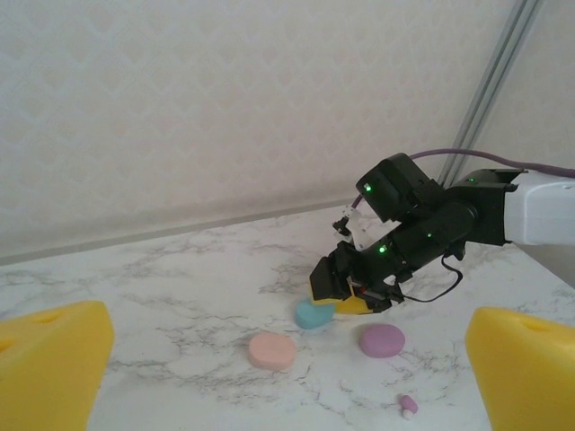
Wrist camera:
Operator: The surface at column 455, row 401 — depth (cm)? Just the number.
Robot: 43.7
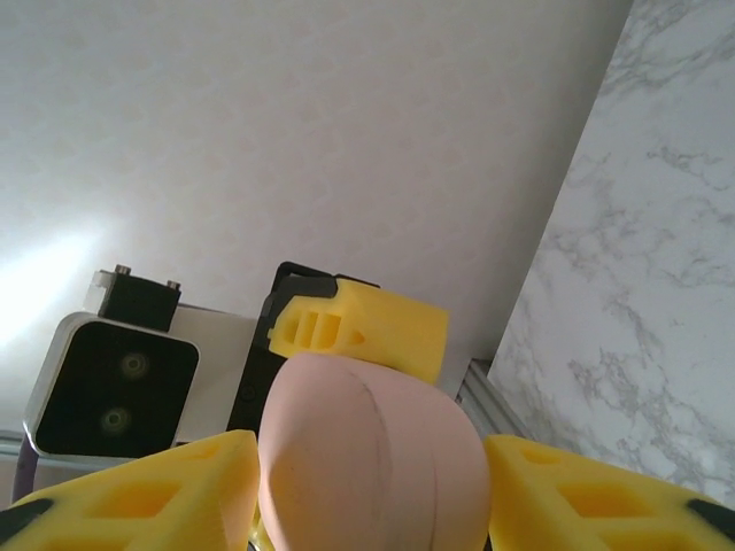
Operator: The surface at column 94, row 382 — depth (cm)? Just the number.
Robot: 13.8
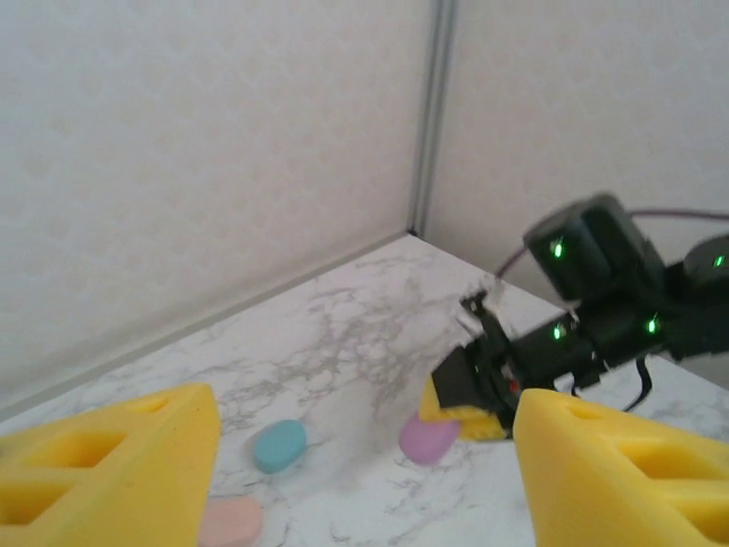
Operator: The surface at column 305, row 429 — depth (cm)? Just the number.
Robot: 50.5
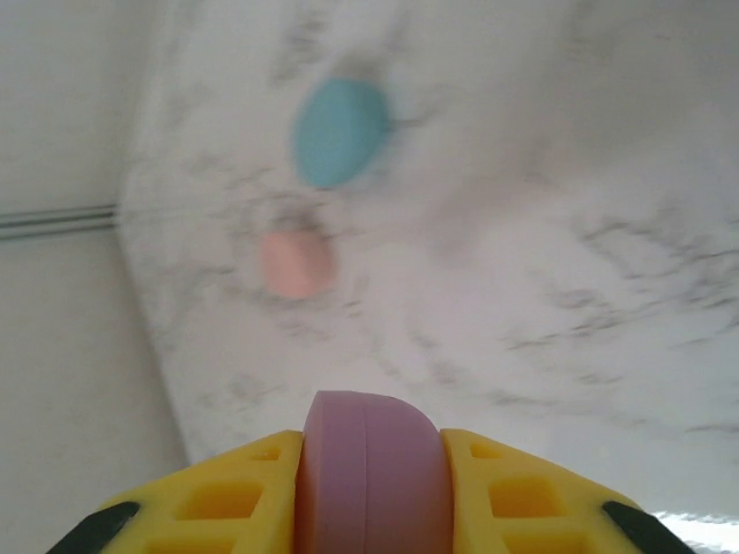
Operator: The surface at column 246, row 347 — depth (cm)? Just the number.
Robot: 41.3
